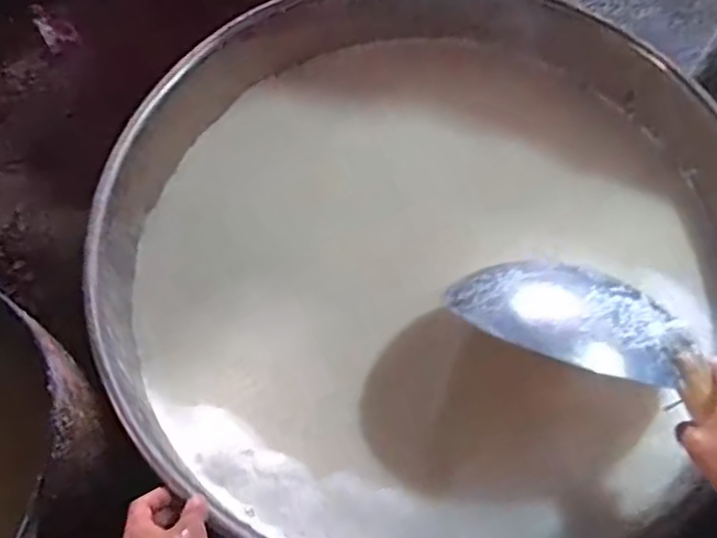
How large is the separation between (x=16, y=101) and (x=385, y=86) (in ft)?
4.062

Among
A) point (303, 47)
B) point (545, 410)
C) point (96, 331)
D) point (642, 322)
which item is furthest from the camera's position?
point (303, 47)

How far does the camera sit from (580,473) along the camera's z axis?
722 millimetres

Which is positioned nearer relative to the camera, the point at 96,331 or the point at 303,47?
the point at 96,331

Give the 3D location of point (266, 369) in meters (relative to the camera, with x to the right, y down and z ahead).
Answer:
(-0.111, 0.124, 0.808)

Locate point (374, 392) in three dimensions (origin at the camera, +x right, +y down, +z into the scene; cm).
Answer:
(2.1, 15.4, 81.5)

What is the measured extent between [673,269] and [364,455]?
44.6cm

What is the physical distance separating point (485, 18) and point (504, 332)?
53.6 cm

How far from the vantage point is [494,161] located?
994 millimetres

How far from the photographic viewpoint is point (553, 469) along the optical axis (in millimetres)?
732

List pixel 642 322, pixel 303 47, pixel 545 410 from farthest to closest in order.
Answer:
pixel 303 47 > pixel 545 410 > pixel 642 322

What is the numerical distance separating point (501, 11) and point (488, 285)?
473mm

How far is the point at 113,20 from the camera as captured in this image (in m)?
1.859

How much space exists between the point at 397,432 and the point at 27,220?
1321 mm

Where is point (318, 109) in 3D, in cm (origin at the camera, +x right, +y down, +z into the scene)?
(-5.9, -24.4, 102.2)

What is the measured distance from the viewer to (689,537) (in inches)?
22.24

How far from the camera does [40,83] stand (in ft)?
5.953

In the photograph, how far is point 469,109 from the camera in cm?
102.1

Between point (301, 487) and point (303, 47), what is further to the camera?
point (303, 47)

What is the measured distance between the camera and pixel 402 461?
0.766 metres

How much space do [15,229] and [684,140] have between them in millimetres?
1529

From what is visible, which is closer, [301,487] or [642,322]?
[642,322]

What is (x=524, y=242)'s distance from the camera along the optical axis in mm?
942
